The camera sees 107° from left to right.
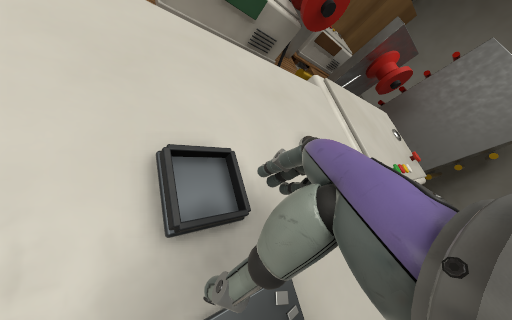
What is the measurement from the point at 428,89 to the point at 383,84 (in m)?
1.043

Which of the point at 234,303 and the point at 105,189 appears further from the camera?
the point at 105,189

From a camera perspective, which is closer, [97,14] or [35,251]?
[35,251]

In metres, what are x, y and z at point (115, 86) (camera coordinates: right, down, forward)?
(-0.175, -0.092, 0.237)

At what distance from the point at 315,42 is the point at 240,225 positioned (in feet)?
10.756

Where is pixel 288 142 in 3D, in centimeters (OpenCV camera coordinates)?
(7.2, -3.9, 42.2)

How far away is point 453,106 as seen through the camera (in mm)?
2759

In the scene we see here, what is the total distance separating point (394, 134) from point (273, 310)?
1.871 metres

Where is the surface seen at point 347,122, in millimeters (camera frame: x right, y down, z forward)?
(500, -205, 1041)

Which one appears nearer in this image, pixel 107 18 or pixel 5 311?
pixel 5 311

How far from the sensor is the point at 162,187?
20.7cm

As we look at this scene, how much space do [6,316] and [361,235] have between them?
8.54 inches

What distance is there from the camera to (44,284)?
137 mm

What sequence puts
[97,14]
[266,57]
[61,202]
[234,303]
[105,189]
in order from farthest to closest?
[266,57], [97,14], [105,189], [61,202], [234,303]

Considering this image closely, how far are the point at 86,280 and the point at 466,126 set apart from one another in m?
4.010

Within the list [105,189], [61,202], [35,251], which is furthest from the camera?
[105,189]

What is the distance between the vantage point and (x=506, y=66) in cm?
241.3

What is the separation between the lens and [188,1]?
4.605 feet

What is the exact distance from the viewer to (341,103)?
108.5 centimetres

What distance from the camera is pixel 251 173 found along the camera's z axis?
0.310m

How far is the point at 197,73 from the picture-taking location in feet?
1.122

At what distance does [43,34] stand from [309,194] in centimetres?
33.2

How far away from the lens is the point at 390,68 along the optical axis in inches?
101.30
